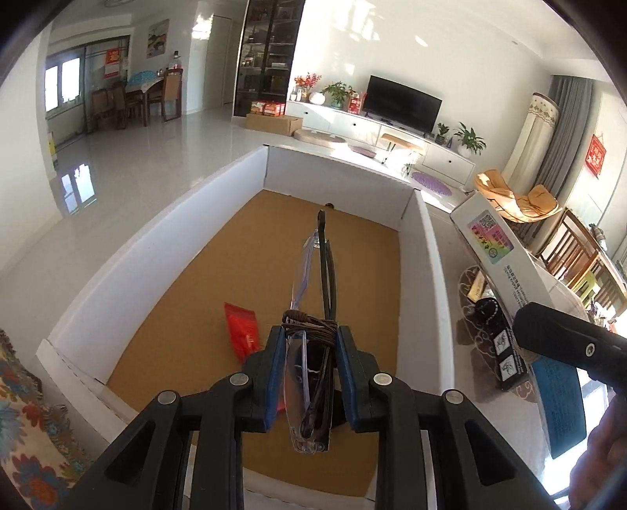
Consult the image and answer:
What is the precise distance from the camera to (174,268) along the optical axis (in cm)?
28.5

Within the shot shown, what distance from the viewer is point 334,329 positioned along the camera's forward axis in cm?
12.7

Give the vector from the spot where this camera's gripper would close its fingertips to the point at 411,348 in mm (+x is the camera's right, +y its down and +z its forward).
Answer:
(112, 47, 103)

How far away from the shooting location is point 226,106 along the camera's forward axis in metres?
3.69

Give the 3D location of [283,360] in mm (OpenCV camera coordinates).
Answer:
(-11, 42, 110)

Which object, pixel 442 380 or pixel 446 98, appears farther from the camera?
pixel 446 98

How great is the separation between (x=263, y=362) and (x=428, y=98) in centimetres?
316.8

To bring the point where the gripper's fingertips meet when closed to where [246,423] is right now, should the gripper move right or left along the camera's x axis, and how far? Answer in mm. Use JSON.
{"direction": "left", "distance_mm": 20}

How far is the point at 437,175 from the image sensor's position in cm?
245.6

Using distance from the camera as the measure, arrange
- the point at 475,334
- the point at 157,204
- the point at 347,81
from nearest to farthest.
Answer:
the point at 475,334, the point at 157,204, the point at 347,81

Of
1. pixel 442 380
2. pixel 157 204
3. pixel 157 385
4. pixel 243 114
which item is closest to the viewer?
pixel 442 380

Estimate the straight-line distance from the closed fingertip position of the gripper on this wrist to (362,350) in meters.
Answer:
0.17

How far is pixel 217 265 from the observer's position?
1.074 feet

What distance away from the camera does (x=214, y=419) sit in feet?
0.20

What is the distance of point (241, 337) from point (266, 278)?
4.36 inches

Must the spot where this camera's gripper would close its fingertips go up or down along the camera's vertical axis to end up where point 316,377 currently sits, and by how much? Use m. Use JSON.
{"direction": "down", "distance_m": 0.021}

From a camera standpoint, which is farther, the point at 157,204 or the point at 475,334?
the point at 157,204

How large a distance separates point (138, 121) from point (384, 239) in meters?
4.75

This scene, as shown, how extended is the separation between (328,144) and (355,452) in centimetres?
272.3

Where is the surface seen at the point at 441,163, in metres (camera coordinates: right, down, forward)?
(1.597, -1.296, 2.340)

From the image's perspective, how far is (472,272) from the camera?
427 mm

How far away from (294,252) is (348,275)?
0.291 feet

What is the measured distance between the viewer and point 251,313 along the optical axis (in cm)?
25.5

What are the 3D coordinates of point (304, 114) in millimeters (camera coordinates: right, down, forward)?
(-32, -1971, 2562)

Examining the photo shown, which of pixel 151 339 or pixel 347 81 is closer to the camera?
pixel 151 339

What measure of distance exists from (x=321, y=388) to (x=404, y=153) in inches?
112.60

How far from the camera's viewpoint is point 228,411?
0.06 m
